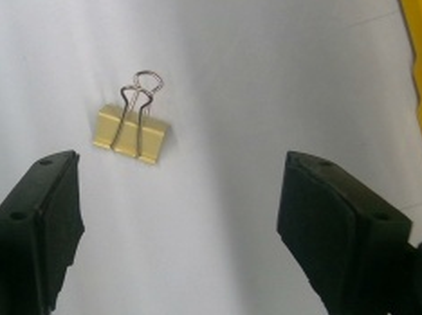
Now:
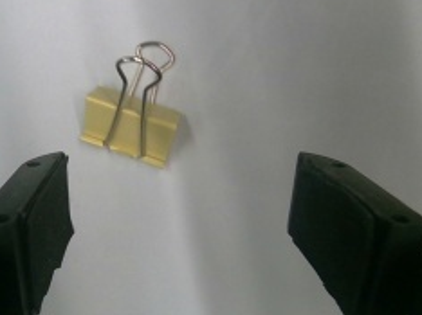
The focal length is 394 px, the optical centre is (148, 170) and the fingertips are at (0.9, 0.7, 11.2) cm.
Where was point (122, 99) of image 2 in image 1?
[124, 114]
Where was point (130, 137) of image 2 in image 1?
[130, 142]
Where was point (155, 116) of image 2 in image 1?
[149, 126]
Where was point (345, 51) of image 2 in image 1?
[289, 78]
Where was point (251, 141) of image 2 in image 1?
[222, 144]
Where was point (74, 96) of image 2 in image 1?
[88, 111]
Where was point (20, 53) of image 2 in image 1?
[47, 79]
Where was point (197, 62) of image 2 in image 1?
[179, 85]
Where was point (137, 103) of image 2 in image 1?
[135, 117]
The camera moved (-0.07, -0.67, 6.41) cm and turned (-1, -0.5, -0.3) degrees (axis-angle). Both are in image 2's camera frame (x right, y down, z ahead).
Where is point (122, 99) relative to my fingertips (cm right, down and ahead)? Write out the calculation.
Same point in image 1: (124, 114)
Lens distortion: small
Corrected for the turn = (124, 114) rotated by (1, 0.5, 0.3) degrees = (128, 107)
Disparity in y = 107 - 99 = 8 px, too small to triangulate
Depth by eye ≈ 17.7 cm
Right of the camera = (x - centre x) · depth / focal length = (122 - 148) · 17.7 / 394 = -1.2 cm
Down from the camera = (y - centre y) · depth / focal length = (99 - 170) · 17.7 / 394 = -3.2 cm
From the fingertips = (right, down, depth) - fingertips = (-1.2, -3.2, 17.7) - (0.9, 0.7, 11.2) = (-2.1, -3.9, 6.5) cm
Between the fingers? no
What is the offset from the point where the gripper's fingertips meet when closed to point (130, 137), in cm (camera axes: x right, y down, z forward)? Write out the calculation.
Same point in image 1: (130, 142)
Lens distortion: small
Corrected for the turn = (130, 142) rotated by (1, 0.5, 0.3) degrees = (134, 135)
Disparity in x = 134 - 130 = 4 px, too small to triangulate
Depth by eye ≈ 17.9 cm
Right of the camera = (x - centre x) · depth / focal length = (130 - 148) · 17.9 / 394 = -0.8 cm
Down from the camera = (y - centre y) · depth / focal length = (137 - 170) · 17.9 / 394 = -1.5 cm
From the fingertips = (right, down, depth) - fingertips = (-0.8, -1.5, 17.9) - (0.9, 0.7, 11.2) = (-1.7, -2.2, 6.7) cm
Between the fingers? no
